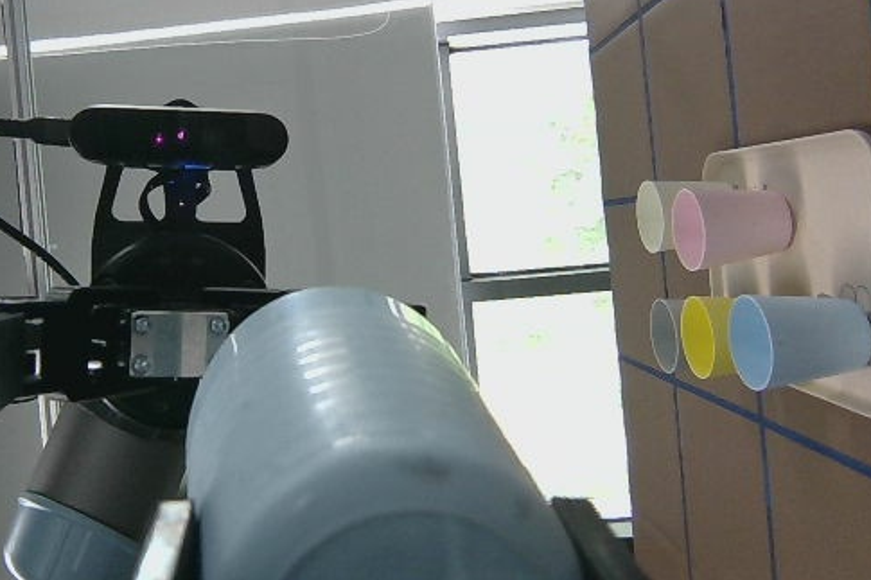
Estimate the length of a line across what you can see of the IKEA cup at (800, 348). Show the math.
Physical span ≈ 6.5 cm
Edge pixels: (800, 297), (800, 381)
Apparent span = 381 - 297 = 84 px
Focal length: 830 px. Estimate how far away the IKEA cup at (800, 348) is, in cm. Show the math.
Distance from the camera = focal length * physical span / apparent span = 830 * 6.5 / 84 = 64.2 cm
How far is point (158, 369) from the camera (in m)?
0.256
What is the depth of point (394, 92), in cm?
229.3
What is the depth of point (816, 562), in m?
0.772
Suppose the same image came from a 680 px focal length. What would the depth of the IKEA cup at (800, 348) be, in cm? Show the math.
Distance from the camera = focal length * physical span / apparent span = 680 * 6.5 / 84 = 52.6 cm
